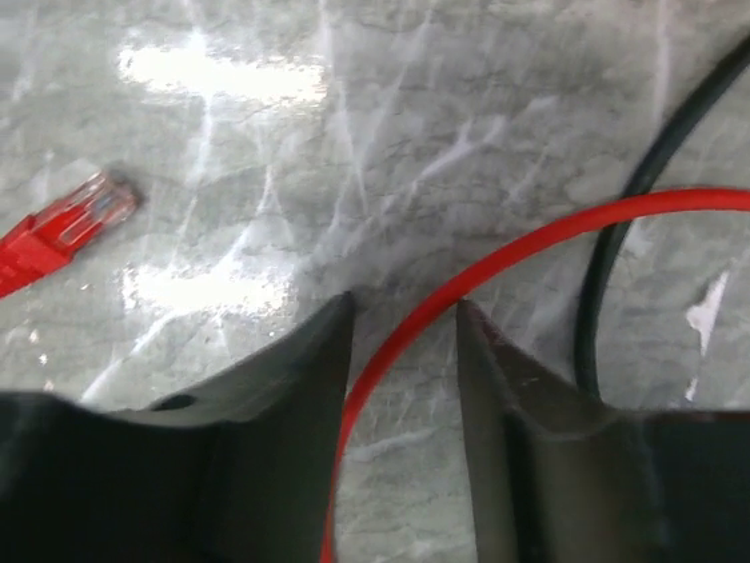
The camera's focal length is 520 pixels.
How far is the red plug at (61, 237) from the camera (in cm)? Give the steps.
Actual span ≈ 1.3 cm
Edge pixels: (45, 209), (72, 254)
Span in pixels = sqrt((72 - 45)^2 + (254 - 209)^2) = 52 px
Distance from the camera = focal length * actual span / span in pixels = 520 * 1.3 / 52 = 13.0 cm
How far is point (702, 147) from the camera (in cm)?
14.9
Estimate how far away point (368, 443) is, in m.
0.17
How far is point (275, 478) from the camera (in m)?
0.08
